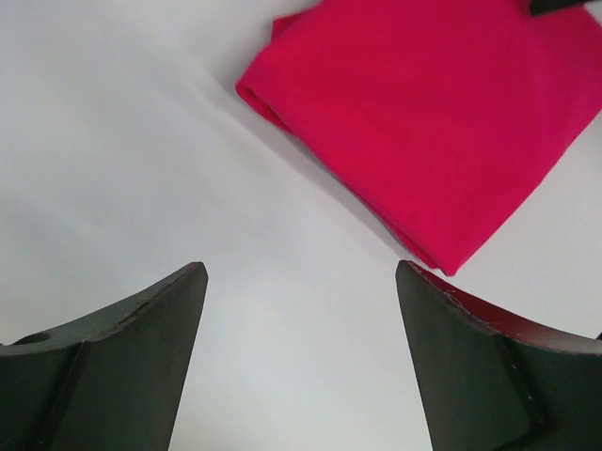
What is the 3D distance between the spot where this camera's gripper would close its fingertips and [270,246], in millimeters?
124

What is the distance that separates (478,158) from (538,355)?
0.783 ft

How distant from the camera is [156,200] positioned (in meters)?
0.25

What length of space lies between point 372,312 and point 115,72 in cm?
25.1

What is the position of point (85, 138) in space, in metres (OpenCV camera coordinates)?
(-0.140, -0.057, 0.232)

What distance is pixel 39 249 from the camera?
23.8 centimetres

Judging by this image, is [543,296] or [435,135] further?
[543,296]

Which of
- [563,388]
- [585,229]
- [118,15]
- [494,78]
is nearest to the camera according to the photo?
[563,388]

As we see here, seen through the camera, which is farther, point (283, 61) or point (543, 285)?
point (543, 285)

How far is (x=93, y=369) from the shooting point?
0.07 meters

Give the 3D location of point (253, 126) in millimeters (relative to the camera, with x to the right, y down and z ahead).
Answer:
(-35, -71, 253)

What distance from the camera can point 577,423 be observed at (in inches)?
2.23

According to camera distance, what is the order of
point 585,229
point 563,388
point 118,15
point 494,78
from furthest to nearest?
1. point 585,229
2. point 494,78
3. point 118,15
4. point 563,388

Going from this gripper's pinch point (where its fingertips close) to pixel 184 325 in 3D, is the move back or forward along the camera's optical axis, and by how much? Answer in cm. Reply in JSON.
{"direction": "back", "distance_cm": 2.7}

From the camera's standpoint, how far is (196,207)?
255 mm

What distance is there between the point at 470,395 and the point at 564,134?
10.79 inches

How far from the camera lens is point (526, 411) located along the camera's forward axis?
0.07 meters

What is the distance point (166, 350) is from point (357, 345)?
0.22 m

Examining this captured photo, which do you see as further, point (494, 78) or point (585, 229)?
point (585, 229)

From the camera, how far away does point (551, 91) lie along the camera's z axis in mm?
278

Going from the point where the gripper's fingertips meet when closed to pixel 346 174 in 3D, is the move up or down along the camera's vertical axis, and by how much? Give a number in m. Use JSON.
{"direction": "up", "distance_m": 0.055}

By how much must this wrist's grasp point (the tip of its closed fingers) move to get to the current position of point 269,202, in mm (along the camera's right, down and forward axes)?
(-23, -36, 116)

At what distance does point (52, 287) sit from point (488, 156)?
1.053 ft

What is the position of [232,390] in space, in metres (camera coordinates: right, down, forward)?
(-0.055, 0.126, 0.283)

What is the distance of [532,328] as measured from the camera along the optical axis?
0.265 feet

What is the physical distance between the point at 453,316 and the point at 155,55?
234mm

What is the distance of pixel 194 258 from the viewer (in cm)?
26.0
